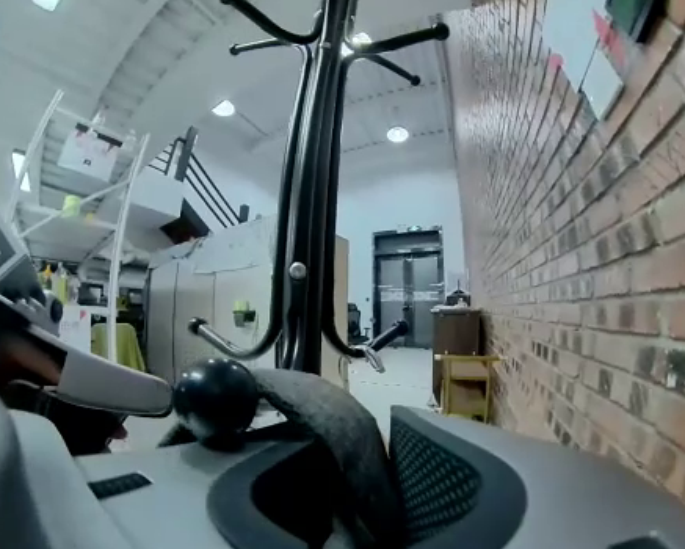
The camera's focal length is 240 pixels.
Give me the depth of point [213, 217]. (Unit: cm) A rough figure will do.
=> 401 centimeters
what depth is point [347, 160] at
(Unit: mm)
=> 5714 millimeters
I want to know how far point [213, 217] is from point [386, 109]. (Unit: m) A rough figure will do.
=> 3.85 meters
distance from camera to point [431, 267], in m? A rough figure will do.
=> 4.51 meters
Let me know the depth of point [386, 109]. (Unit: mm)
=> 4226 millimeters
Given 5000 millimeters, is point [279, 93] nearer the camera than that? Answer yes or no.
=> yes
